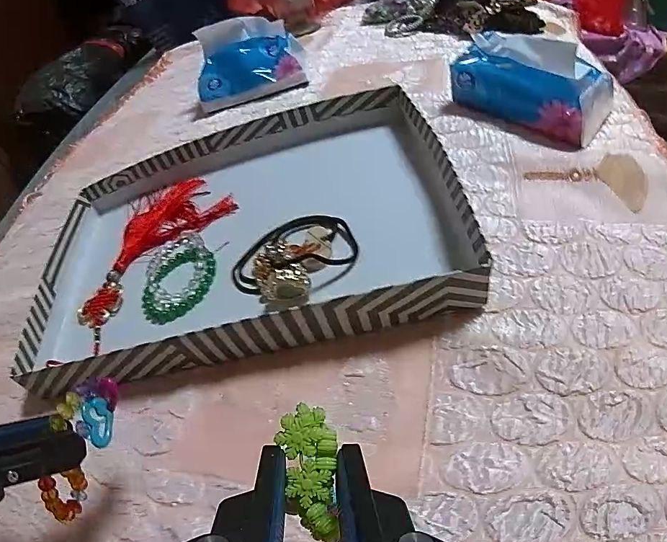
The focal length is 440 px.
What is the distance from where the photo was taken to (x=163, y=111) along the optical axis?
1.888ft

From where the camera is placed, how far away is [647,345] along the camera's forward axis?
0.206 metres

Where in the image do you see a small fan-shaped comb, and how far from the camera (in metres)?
[614,174], 0.294 metres

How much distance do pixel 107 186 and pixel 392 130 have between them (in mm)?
281

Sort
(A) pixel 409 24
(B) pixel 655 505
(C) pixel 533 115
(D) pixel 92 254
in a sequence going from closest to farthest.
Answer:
(B) pixel 655 505, (C) pixel 533 115, (D) pixel 92 254, (A) pixel 409 24

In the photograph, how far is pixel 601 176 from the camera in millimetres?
295

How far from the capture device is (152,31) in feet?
2.618

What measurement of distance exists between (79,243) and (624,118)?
21.33 inches

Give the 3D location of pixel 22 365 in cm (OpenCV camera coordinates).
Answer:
(-23.2, 6.1, 26.7)

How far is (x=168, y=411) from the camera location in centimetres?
24.7

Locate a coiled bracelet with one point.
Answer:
(312, 477)

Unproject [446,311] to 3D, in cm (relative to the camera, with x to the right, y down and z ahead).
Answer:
(6.5, 2.2, 25.0)

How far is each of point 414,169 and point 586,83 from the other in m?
0.171

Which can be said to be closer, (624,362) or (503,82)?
(624,362)

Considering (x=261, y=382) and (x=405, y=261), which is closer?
(x=261, y=382)

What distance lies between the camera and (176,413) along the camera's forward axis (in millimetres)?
245

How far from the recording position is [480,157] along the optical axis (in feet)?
1.114

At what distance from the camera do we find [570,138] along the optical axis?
32.6 centimetres

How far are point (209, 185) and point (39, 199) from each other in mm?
317
